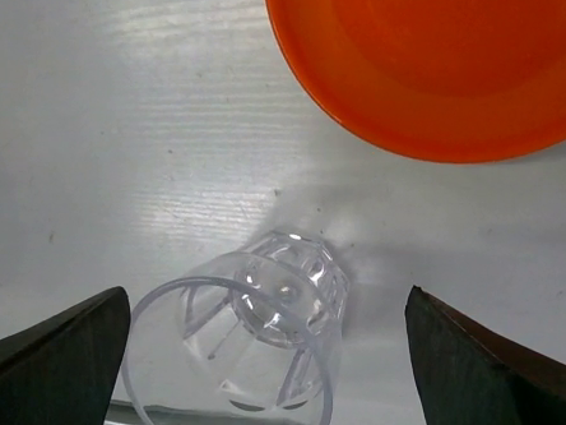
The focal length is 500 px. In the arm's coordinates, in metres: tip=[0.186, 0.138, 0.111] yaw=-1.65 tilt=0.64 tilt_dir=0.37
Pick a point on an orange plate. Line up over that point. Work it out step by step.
Orange plate: pixel (464, 33)
Going straight down, the gripper lands at: (339, 217)
Error right in the image ≈ 0.050 m
Error up in the image ≈ 0.081 m
Image right, in the arm's axes = (cos(yaw), sin(yaw)) = (cos(-1.65), sin(-1.65)) = (-0.079, -0.997)
Image up, in the arm's axes = (-sin(yaw), cos(yaw)) = (0.997, -0.079)
Move = error right × image right + error up × image up = 0.050 × (-0.079, -0.997) + 0.081 × (0.997, -0.079) = (0.077, -0.056) m
Target = tip + move = (0.186, 0.138) + (0.077, -0.056) = (0.263, 0.082) m
Length of the move = √(0.077² + (-0.056)²) = 0.095 m
Lined up to begin with (within 0.02 m)? 0.095 ≥ 0.02, so no
